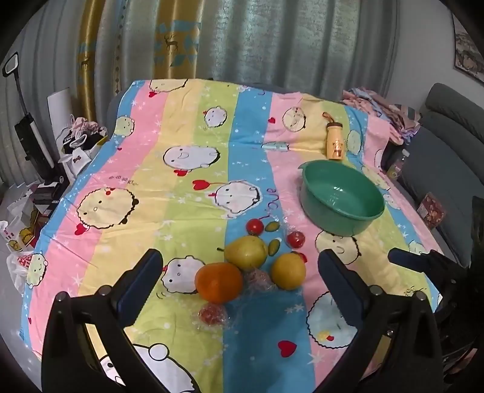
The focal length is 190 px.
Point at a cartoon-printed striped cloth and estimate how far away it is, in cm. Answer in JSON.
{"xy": [197, 158], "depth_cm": 50.7}
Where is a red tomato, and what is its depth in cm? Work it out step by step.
Location: (296, 238)
Endpoints: (286, 239), (305, 239)
Span in the image = 305 - 286 = 19 px
Real span ≈ 3.3 cm
Depth = focal length · real span / span in the image = 190 · 3.3 / 19 = 33.0 cm
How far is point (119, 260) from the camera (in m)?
0.25
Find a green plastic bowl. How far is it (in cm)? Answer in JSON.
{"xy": [340, 199], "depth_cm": 42.8}
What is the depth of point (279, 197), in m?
0.42
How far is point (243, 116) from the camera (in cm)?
58.9
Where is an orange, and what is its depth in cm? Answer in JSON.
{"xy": [219, 283], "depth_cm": 20.6}
